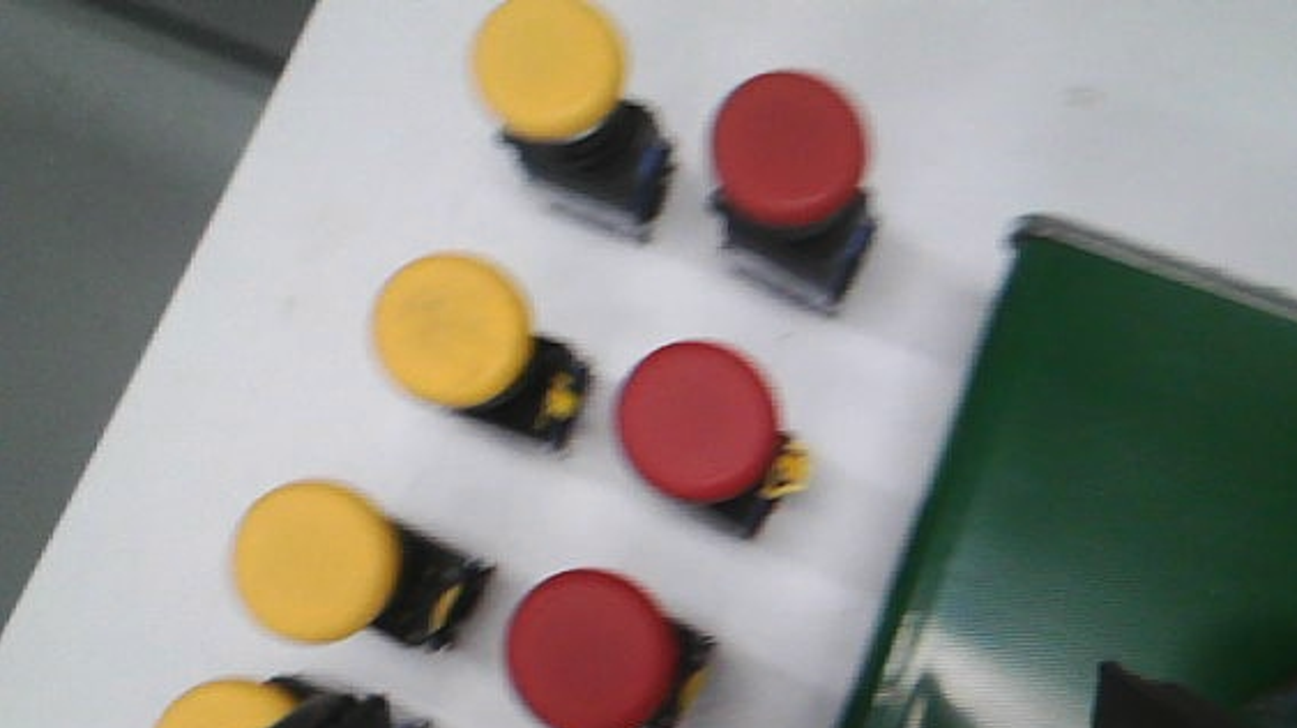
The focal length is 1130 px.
[INFO] the red button at <789, 132> width: 1.4 inches
